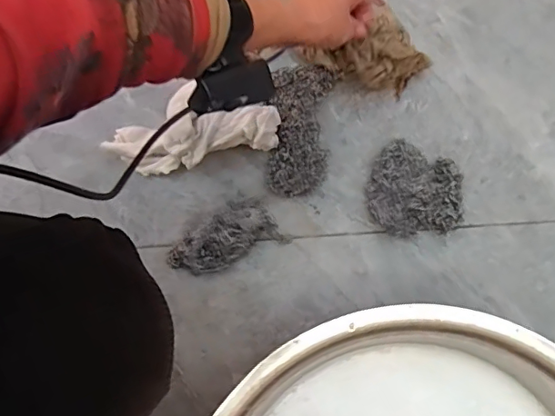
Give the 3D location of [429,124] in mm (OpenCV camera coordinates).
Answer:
(184, -100, 618)

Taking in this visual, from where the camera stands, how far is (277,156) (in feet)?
1.987

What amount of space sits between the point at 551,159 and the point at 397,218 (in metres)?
0.202

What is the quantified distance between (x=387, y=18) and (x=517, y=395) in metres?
0.419

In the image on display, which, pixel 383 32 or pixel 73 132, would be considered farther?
pixel 73 132

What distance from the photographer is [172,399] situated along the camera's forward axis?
57.5 centimetres

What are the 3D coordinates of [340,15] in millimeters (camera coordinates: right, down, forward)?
(60, -181, 485)

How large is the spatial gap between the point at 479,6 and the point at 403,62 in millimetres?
154

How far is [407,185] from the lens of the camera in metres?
0.581

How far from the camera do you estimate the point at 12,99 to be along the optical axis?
0.810ft

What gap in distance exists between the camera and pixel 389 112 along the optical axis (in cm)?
62.4

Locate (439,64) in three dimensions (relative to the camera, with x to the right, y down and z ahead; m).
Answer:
(0.199, -0.177, 0.628)

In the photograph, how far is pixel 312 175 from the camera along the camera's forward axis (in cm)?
59.7

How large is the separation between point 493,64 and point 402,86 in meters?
0.117

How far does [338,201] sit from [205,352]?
0.227 metres

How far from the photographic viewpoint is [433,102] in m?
0.621

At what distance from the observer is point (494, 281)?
58.3 cm

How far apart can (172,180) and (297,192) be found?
14.8 centimetres

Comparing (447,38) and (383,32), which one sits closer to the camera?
(383,32)

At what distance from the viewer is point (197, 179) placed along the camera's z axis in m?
0.621
